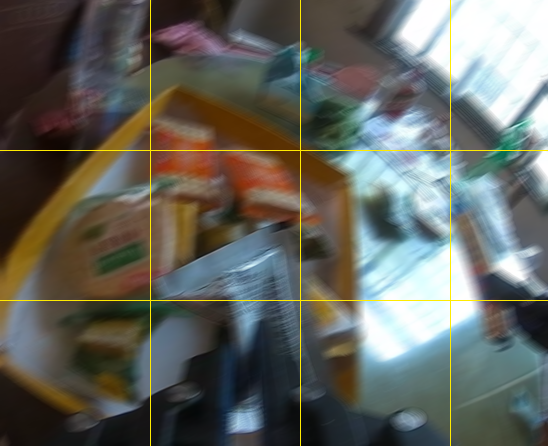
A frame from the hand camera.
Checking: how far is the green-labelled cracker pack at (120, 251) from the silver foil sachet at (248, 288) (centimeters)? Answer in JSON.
{"estimate_cm": 9.7}

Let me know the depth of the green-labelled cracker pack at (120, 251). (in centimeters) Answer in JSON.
{"estimate_cm": 17.8}

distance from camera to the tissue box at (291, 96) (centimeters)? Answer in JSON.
{"estimate_cm": 46.4}

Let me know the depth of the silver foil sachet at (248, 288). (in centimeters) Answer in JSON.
{"estimate_cm": 12.5}

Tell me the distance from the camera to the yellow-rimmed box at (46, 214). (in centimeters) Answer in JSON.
{"estimate_cm": 16.3}

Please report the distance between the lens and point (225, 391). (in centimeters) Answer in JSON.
{"estimate_cm": 7.5}

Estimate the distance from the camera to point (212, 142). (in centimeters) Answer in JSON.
{"estimate_cm": 33.9}

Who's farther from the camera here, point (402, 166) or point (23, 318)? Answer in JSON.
{"estimate": "point (402, 166)"}

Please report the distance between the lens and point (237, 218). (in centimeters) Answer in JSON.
{"estimate_cm": 24.9}

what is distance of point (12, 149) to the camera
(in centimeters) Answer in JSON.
{"estimate_cm": 24.9}

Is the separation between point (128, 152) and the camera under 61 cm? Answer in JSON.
{"estimate": true}

